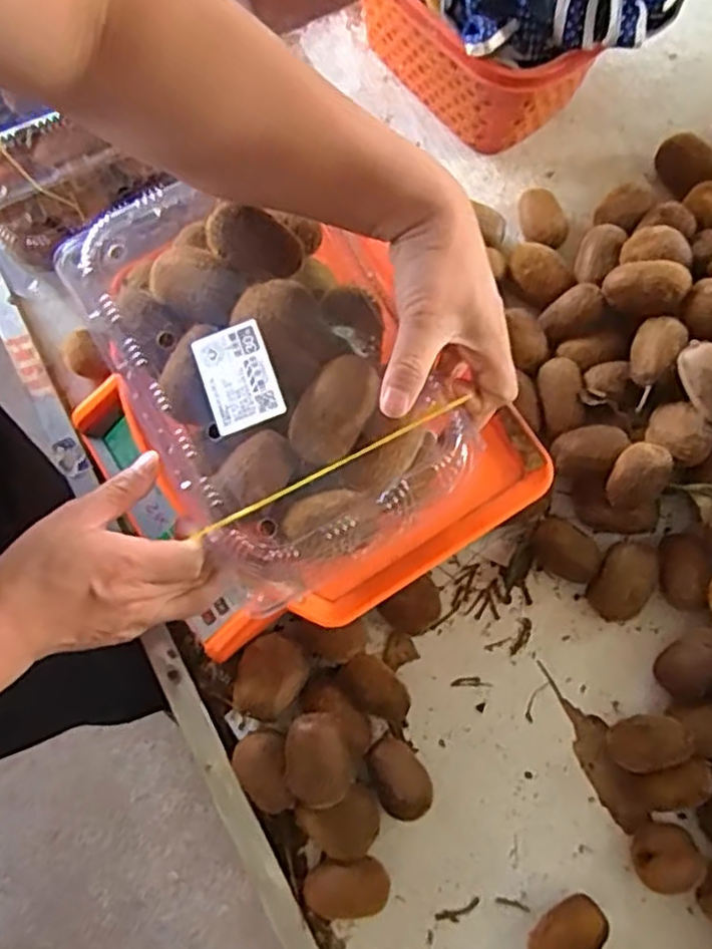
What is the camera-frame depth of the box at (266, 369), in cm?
44.6
